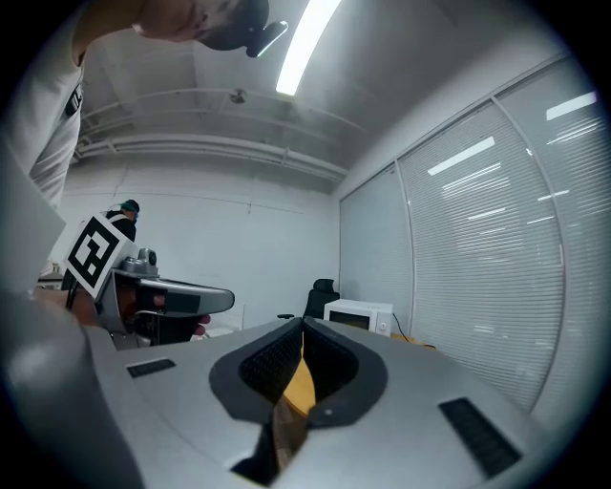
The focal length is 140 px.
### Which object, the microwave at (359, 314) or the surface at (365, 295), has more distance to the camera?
The surface at (365, 295) lies farther out.

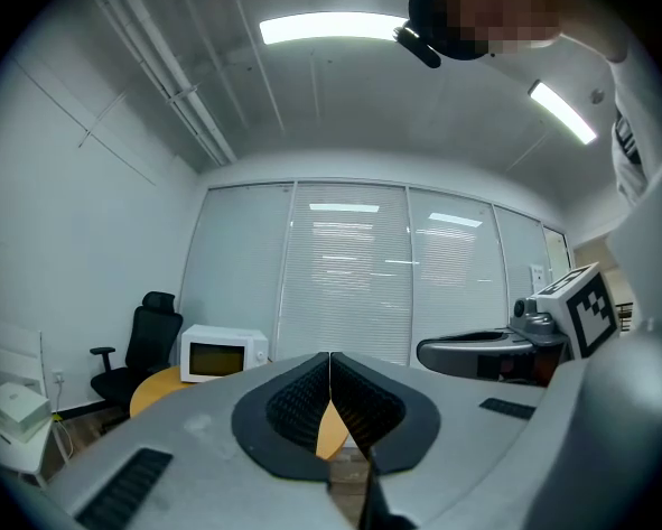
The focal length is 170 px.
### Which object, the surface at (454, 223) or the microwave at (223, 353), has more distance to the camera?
The surface at (454, 223) lies farther out.

